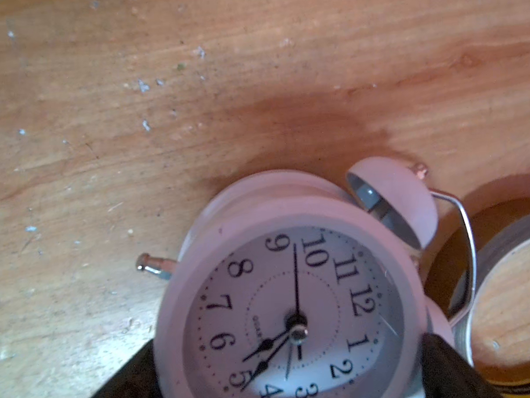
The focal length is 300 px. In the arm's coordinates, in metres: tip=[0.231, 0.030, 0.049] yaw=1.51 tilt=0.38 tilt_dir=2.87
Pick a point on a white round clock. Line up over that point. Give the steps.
White round clock: pixel (298, 313)
Where the gripper would land: (295, 353)
Error right in the picture: about 0.000 m
Error up in the picture: about 0.015 m
Picture right, in the arm's axes = (cos(yaw), sin(yaw)) = (cos(1.51), sin(1.51)) = (0.061, 0.998)
Picture up, in the arm's axes = (-sin(yaw), cos(yaw)) = (-0.998, 0.061)
Move = error right * picture right + error up * picture up = 0.000 * (0.061, 0.998) + 0.015 * (-0.998, 0.061) = (-0.015, 0.001) m
Goal = tip + move = (0.231, 0.030) + (-0.015, 0.001) = (0.216, 0.031) m
Length of the move = sqrt((-0.015)^2 + 0.001^2) = 0.015 m
Already lined up (within 0.02 m)? 0.015 < 0.02, so yes
